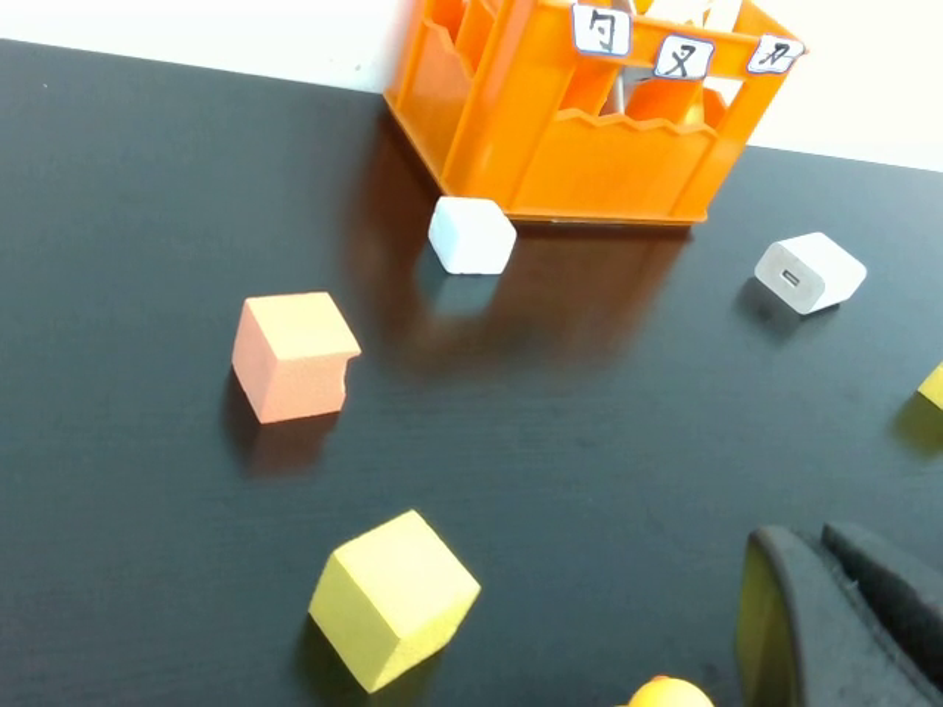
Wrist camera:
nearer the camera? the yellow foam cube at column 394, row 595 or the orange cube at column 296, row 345 the yellow foam cube
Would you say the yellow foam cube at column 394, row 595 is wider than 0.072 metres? no
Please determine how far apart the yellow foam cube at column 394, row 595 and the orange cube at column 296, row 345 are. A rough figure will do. 0.12 metres
